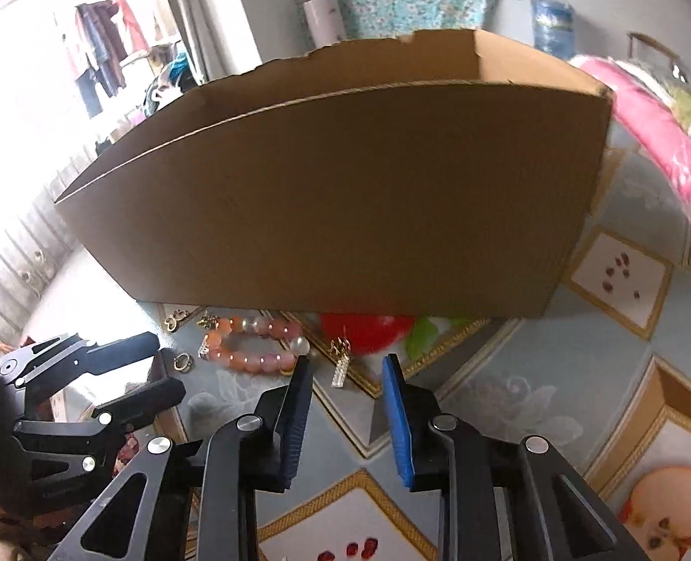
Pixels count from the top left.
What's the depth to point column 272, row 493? About 4.4 inches.
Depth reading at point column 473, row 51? About 8.0 inches.
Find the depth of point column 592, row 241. About 6.1 inches.
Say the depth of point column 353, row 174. About 3.8 inches.
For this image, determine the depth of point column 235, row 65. About 54.7 inches.
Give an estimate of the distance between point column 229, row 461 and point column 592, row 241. About 9.0 inches.
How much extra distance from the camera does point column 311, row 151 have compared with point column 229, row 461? About 1.2 inches.
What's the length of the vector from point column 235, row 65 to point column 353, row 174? About 74.8 inches.
